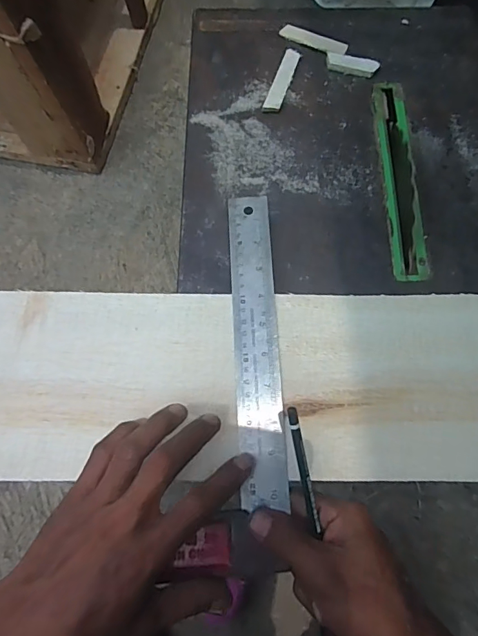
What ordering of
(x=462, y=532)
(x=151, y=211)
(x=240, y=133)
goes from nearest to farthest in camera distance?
(x=240, y=133), (x=462, y=532), (x=151, y=211)

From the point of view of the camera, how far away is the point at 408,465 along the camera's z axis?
33.7 centimetres

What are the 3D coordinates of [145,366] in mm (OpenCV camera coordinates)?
(-75, 38, 375)

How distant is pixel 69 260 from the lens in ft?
2.245

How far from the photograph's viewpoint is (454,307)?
1.207 ft

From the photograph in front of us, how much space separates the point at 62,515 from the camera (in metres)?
0.308

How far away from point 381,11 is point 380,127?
0.532 feet

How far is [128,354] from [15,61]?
38.9 cm

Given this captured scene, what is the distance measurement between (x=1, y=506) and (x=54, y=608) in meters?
0.375

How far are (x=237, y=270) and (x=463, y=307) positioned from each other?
0.200m

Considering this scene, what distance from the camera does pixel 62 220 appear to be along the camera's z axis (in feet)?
2.296

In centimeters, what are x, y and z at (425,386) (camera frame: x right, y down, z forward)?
(15.3, 5.5, 35.4)

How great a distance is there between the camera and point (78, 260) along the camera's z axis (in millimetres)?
683

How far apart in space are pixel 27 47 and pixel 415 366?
20.82 inches

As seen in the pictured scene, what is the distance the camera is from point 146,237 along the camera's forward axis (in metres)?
0.688

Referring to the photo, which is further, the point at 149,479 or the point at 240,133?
the point at 240,133

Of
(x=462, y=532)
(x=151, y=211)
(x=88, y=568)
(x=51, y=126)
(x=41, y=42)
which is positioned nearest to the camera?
(x=88, y=568)

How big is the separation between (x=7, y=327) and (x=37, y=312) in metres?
0.025

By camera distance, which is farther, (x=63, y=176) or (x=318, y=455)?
(x=63, y=176)

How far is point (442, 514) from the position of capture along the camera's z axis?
0.556 meters

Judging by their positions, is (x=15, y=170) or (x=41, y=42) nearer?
(x=41, y=42)

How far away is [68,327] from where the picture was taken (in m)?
0.388

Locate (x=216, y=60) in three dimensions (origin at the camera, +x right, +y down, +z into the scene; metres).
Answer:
(-0.025, -0.289, 0.471)
